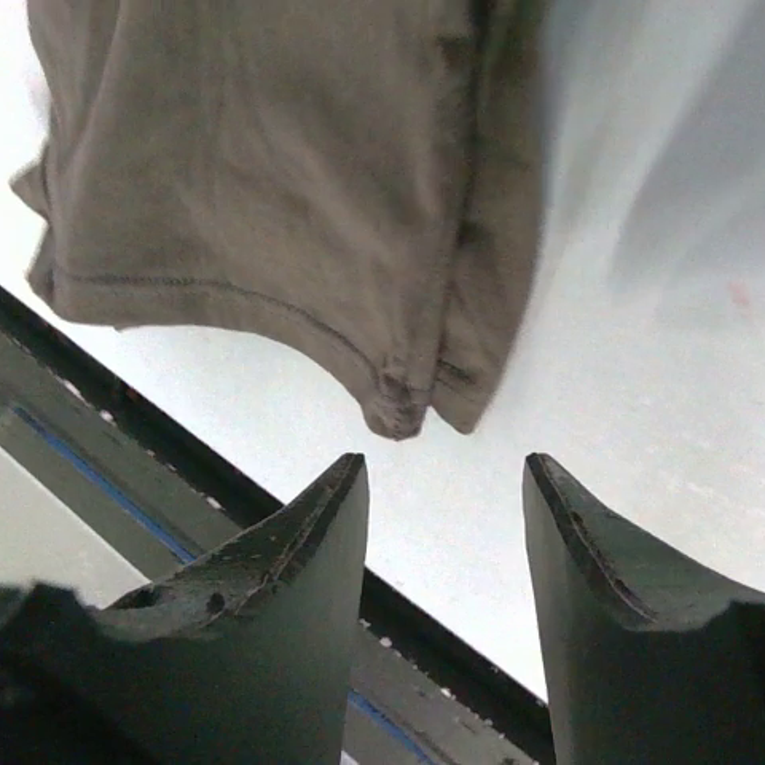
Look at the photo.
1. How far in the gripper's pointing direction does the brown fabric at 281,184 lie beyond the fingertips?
79 millimetres.
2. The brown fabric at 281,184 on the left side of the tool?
Yes.
